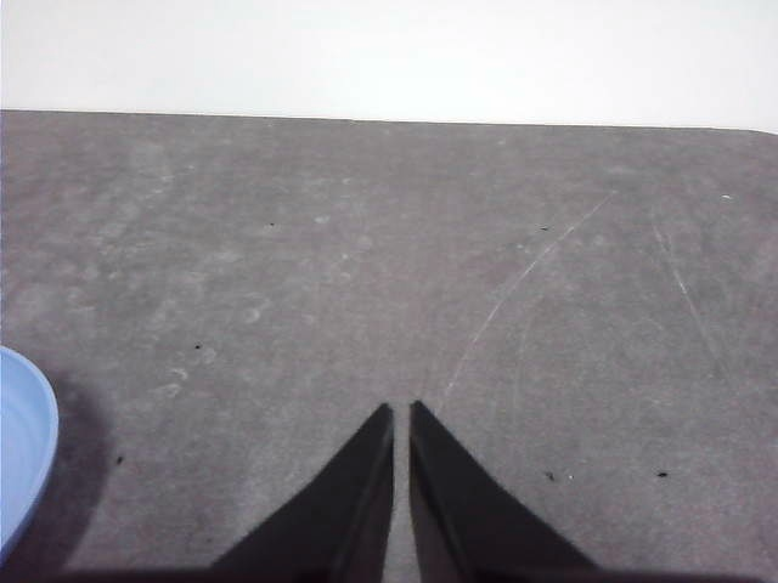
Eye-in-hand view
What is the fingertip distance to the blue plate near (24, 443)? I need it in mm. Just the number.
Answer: 211
